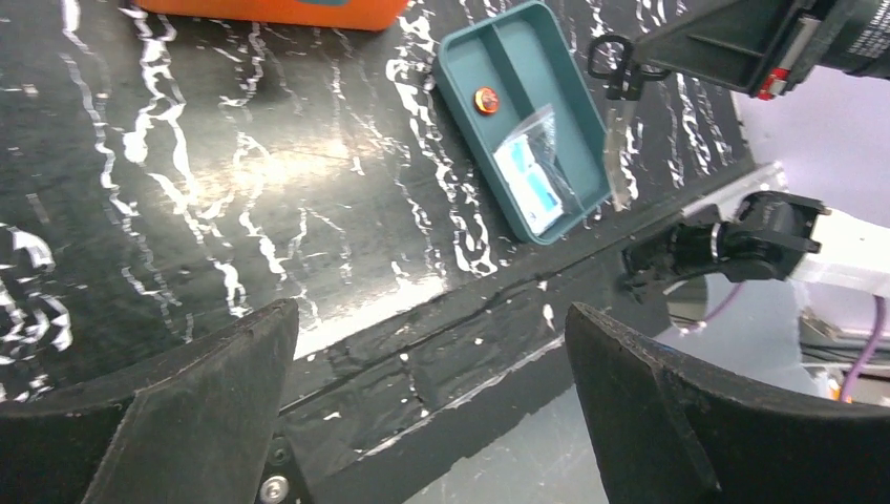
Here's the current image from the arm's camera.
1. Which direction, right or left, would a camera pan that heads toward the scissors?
Right
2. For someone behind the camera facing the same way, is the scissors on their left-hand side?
No
